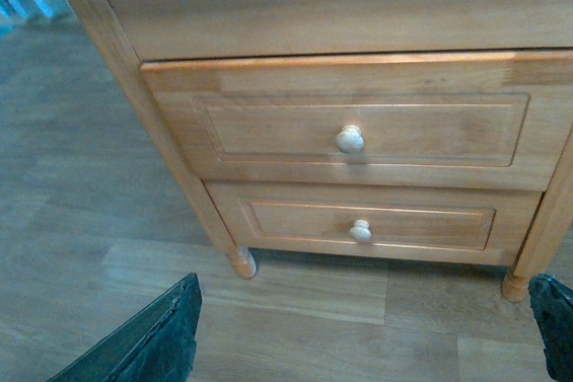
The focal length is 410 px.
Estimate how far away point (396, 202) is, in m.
0.449
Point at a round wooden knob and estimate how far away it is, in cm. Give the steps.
Pixel: (350, 142)
Opposite edges: (349, 125), (349, 153)
Size in pixels = 153 − 125 = 28 px
Physical size ≈ 2.6 cm
Depth = focal length × physical size ÷ size in pixels = 410 × 2.6 ÷ 28 = 38.1 cm
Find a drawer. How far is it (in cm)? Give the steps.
Pixel: (458, 226)
Opposite edges: (223, 218), (526, 228)
Size in pixels = √((526 − 223)² + (228 − 218)²) = 303 px
Physical size ≈ 37.1 cm
Depth = focal length × physical size ÷ size in pixels = 410 × 37.1 ÷ 303 = 50.2 cm
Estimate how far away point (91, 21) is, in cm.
33.8
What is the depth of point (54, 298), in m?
0.713
